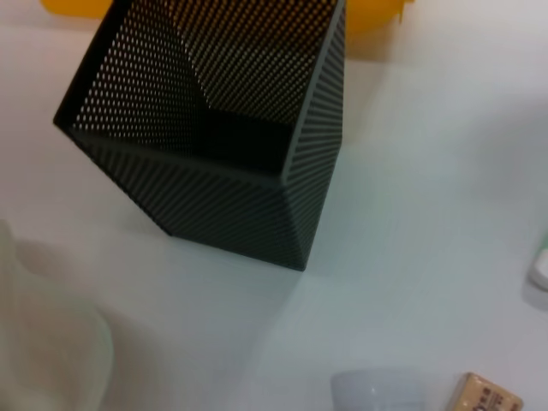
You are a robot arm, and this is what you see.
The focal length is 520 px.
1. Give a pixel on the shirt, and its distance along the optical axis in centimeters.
Not in the image.
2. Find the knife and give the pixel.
Not visible.
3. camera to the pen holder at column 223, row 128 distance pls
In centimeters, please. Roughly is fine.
Approx. 27 cm.
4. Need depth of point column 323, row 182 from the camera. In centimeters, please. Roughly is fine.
Approx. 23 cm.
